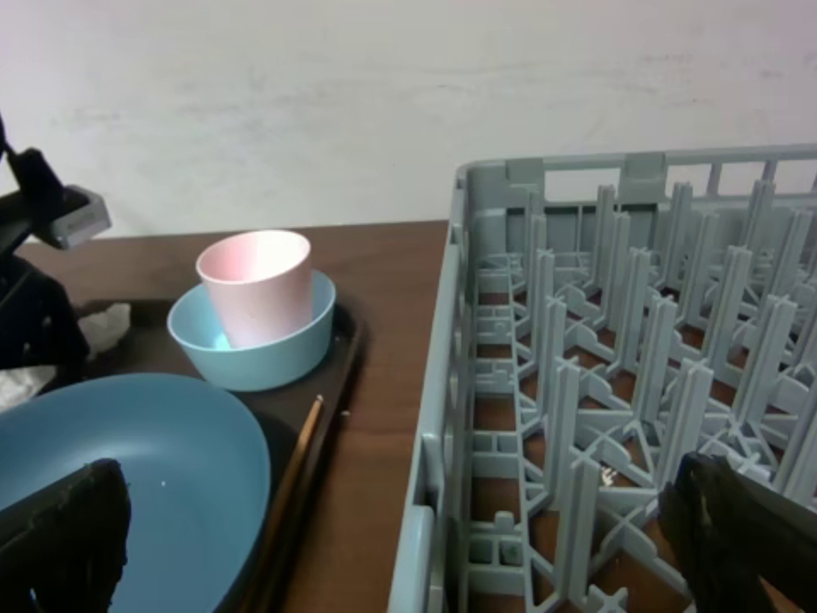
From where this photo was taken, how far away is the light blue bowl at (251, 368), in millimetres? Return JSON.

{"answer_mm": 360}

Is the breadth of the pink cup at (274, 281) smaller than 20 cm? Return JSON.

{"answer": true}

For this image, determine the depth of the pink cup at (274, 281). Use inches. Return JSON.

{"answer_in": 13.5}

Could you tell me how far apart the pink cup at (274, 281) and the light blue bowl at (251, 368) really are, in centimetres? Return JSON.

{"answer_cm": 6.1}

